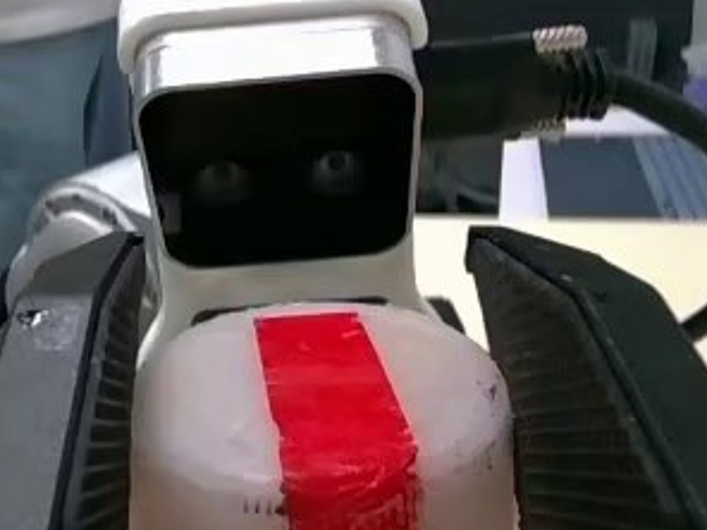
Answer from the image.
distance from camera to the spot at (603, 347): 3.1 inches
the spot at (371, 268) range from camera: 5.9 inches
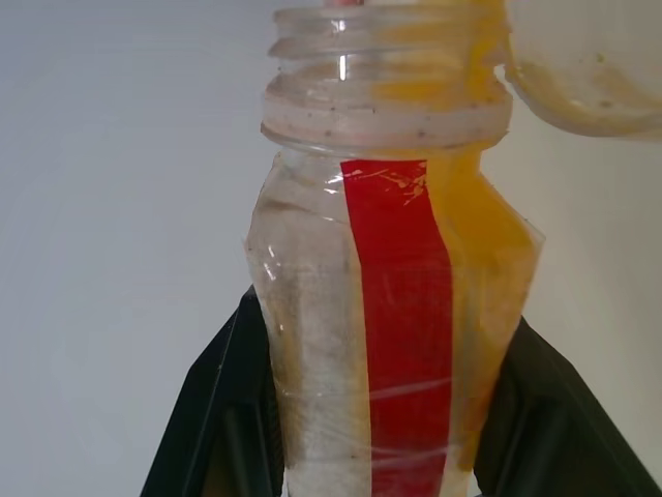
distance from camera to the spot at (383, 361): 2.5 inches
the spot at (504, 400) range from camera: 2.5 inches
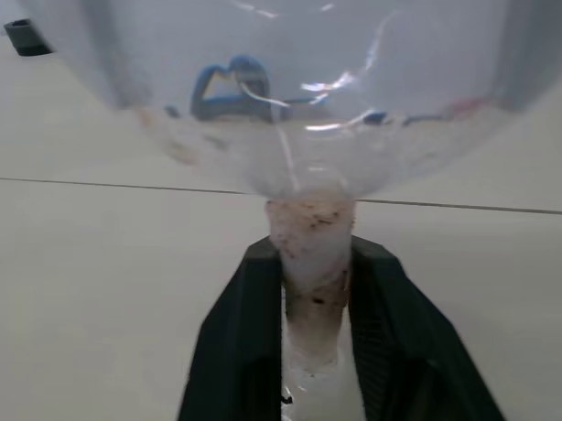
distance from camera to the spot at (375, 275): 2.8 inches
the spot at (271, 278) range from camera: 2.8 inches
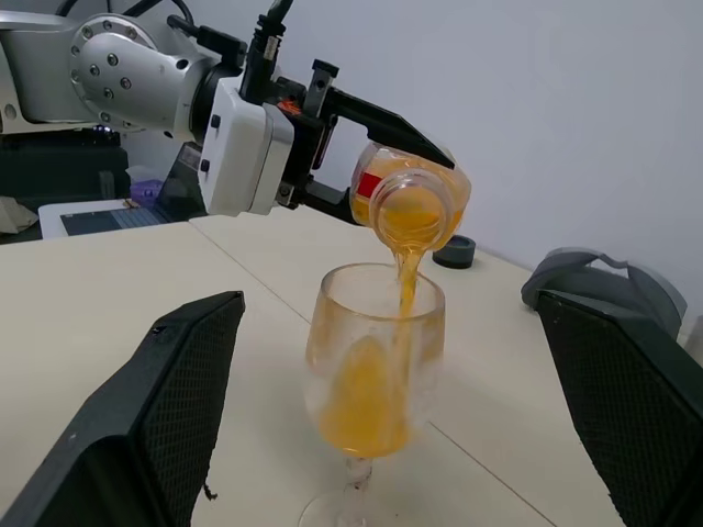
distance from camera to the spot at (91, 124): 9.4 inches
the spot at (461, 187) range from camera: 9.0 inches
